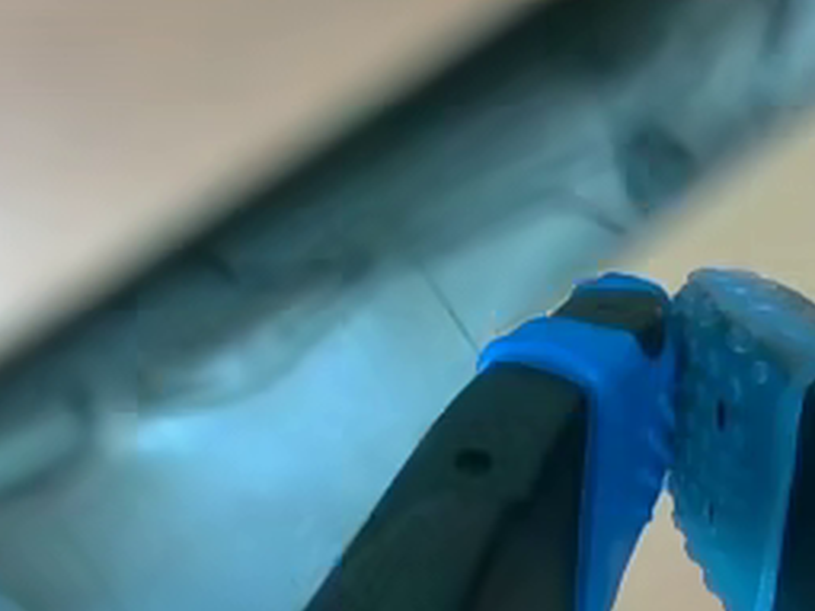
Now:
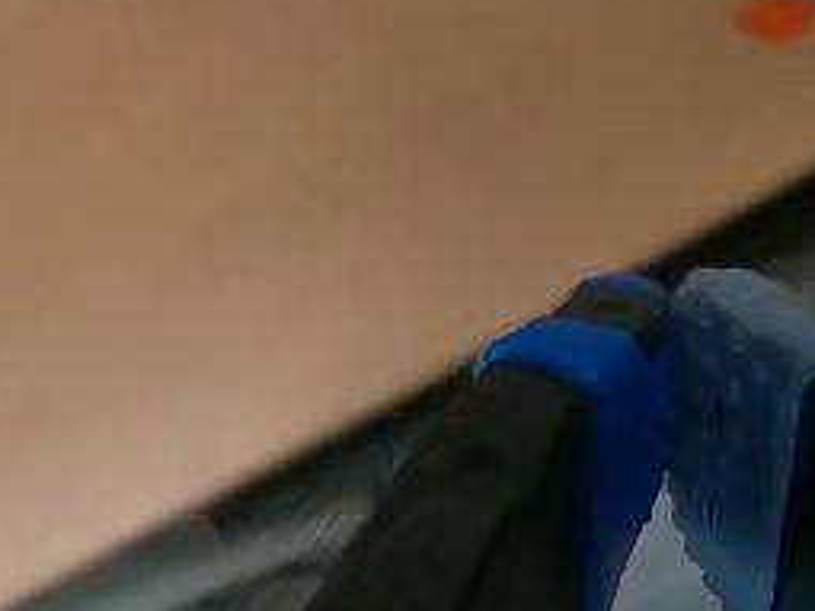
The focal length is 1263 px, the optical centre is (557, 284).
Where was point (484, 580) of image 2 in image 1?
on the gripper
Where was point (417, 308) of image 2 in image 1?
[32, 242]
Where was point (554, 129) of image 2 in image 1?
[153, 42]
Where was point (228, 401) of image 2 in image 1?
out of view
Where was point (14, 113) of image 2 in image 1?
out of view
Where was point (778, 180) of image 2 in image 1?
[388, 81]
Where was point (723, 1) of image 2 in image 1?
out of view
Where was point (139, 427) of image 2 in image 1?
out of view
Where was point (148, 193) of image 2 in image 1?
out of view
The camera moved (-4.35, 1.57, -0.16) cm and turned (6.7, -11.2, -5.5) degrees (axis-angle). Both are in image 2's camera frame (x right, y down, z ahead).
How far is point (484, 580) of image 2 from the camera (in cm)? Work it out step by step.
In image 1: it moves with the camera, so can't triangulate
Depth by eye ~ 8.1 cm
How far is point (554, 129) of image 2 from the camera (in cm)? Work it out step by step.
In image 1: (153, 42)
Lens distortion: small
Corrected for the turn = (153, 42) rotated by (-6.7, 11.2, 5.5) degrees = (433, 175)
Disparity in x = 433 - 554 = -121 px
Pixels from centre = 433 - 557 = -124 px
Depth = (focal length * move right - pixels from centre * move ahead) / disparity = (1263 * (-4.35) - (-124) * (-0.16)) / (-121) = (-5494.05 - 19.84) / (-121) = -5513.89 / (-121) = 45.6 cm
